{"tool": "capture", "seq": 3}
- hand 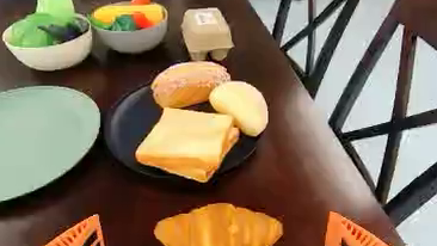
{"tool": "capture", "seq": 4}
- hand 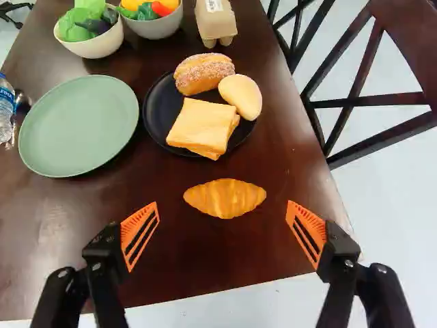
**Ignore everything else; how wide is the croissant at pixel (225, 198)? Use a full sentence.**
To grasp the croissant at pixel (225, 198), the gripper must open about 6.7 centimeters.

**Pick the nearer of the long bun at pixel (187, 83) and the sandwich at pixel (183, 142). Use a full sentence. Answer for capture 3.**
Comparing the long bun at pixel (187, 83) with the sandwich at pixel (183, 142), the nearer to the camera is the sandwich.

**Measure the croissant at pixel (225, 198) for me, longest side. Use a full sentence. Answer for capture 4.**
Along its longest axis, the croissant at pixel (225, 198) measures 14.0 centimeters.

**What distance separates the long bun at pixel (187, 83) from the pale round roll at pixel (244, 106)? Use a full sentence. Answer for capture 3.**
The straight-line distance between the long bun at pixel (187, 83) and the pale round roll at pixel (244, 106) is 10.7 centimeters.

